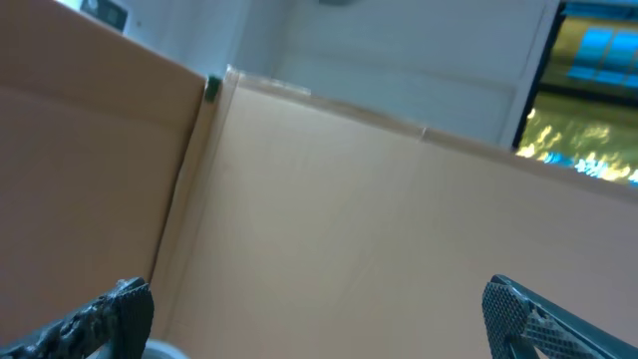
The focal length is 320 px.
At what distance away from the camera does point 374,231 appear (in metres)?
0.734

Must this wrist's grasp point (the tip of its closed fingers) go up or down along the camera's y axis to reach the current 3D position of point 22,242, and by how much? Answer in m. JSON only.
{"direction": "down", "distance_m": 0.066}

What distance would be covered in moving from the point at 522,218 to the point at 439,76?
1701mm

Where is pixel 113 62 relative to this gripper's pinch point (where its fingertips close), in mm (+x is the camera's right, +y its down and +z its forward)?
(-357, -238, 460)

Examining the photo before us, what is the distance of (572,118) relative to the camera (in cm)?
193.7

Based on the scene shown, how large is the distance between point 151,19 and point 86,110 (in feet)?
6.206

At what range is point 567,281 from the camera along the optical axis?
63.6 centimetres

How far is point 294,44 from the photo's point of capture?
8.254ft

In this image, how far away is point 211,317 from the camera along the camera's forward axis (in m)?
0.843

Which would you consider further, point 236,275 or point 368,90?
point 368,90

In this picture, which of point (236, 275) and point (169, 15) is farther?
point (169, 15)

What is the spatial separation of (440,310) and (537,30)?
2.014 meters

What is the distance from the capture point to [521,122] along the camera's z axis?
198.8 cm

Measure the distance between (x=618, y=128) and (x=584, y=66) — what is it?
16.17 inches

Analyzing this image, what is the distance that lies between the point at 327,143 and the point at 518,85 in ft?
5.813

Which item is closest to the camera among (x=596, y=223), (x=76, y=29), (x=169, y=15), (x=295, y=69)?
(x=76, y=29)

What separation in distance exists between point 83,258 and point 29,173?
19.8cm

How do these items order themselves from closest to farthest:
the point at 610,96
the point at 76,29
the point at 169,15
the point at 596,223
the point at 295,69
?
1. the point at 76,29
2. the point at 596,223
3. the point at 610,96
4. the point at 169,15
5. the point at 295,69

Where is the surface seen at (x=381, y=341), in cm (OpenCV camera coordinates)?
(13.8, 36.1, 72.0)

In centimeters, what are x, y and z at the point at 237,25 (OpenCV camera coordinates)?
(-54.9, -103.7, 215.6)

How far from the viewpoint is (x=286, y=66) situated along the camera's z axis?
2541 millimetres

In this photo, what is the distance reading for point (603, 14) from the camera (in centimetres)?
183.9

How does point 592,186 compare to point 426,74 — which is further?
point 426,74

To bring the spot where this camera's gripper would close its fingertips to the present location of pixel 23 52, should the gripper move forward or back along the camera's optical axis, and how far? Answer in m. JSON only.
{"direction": "forward", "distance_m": 0.350}

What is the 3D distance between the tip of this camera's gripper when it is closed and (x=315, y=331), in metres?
0.743

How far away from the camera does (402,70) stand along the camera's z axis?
2219 millimetres

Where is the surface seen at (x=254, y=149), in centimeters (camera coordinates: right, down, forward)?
(-16.2, -7.8, 80.8)
